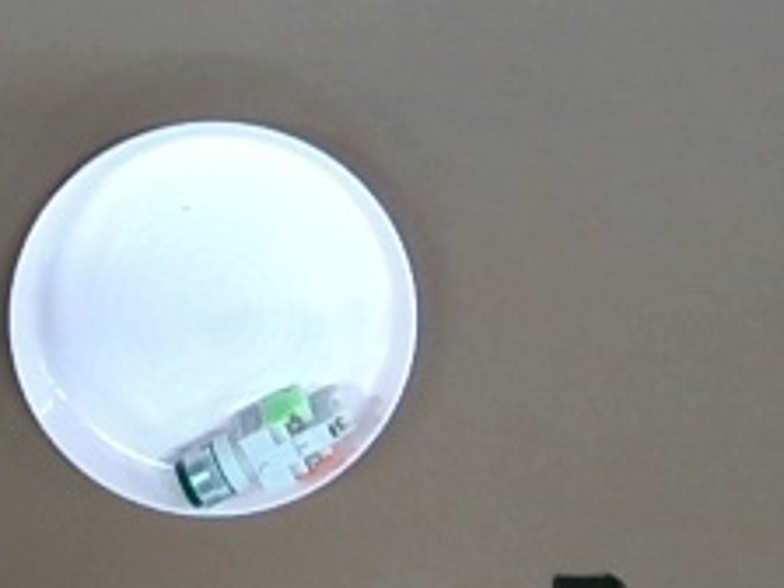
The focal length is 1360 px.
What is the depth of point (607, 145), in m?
0.624
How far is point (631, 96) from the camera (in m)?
0.621
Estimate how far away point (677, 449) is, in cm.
64.6
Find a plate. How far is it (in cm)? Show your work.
Position in the image: (215, 316)
Opposite edges: (12, 320), (414, 320)
Span in the image = 414 - 12 = 402 px
Physical span ~ 18.4 cm
Distance = focal length * physical span / span in the image = 1360 * 18.4 / 402 = 62.2 cm
